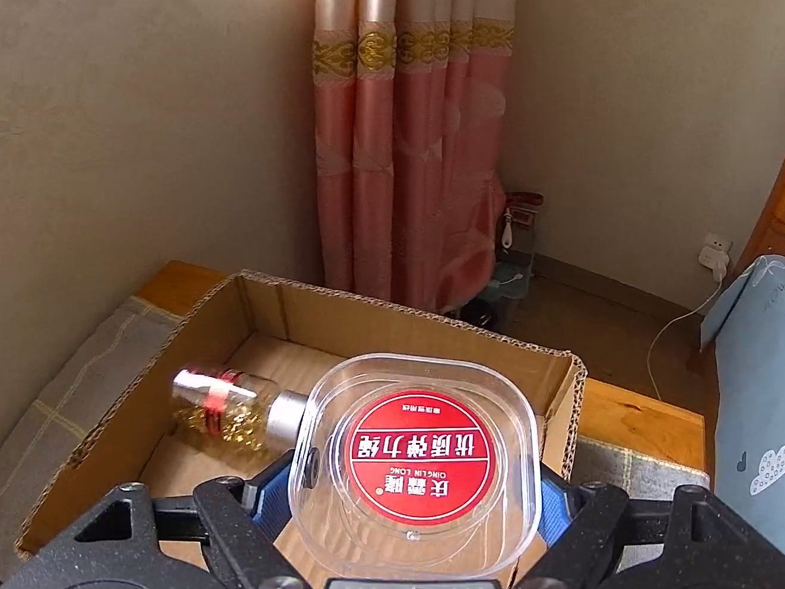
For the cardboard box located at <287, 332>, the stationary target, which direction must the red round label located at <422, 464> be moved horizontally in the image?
Left

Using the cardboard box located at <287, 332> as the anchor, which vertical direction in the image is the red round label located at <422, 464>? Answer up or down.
Down

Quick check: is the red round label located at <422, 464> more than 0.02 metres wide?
Yes

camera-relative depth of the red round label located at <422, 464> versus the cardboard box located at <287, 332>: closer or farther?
Closer

